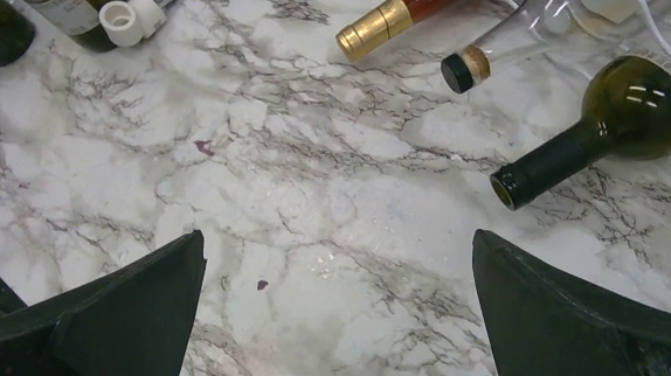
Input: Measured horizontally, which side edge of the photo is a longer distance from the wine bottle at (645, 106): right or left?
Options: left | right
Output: left
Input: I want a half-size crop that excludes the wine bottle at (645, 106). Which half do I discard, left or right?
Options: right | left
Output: right
